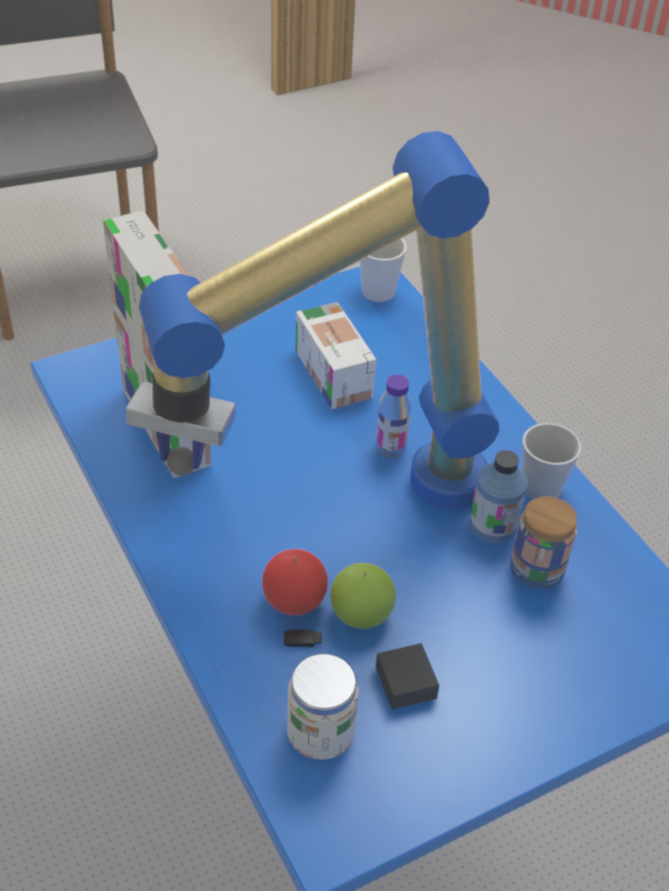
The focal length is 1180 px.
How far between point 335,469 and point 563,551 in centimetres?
34.6

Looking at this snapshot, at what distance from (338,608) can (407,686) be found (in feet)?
0.415

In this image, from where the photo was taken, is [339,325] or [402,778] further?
[339,325]

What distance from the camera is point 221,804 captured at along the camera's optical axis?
2.068m

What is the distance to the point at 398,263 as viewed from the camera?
182.8 cm

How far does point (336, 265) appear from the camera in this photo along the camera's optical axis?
125.6 centimetres

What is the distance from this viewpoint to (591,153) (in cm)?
361.6

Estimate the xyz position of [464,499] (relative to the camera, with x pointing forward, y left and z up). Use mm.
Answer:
(1564, -173, -71)

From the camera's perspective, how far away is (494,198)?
342.2cm

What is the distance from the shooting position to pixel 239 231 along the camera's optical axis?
128.39 inches

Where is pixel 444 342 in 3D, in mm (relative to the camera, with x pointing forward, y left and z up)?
(1385, -129, 121)

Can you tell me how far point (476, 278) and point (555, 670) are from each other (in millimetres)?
1891

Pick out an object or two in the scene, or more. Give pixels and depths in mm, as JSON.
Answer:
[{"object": "bottle", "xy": [394, 418], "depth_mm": 1584}, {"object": "cup", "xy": [551, 450], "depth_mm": 1599}]

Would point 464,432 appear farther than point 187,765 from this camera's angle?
No

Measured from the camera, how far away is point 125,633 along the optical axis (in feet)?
7.586

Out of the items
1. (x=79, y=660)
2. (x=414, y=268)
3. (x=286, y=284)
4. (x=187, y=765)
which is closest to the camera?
(x=286, y=284)

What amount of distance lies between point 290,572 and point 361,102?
268.7 centimetres

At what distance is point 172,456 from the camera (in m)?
1.419
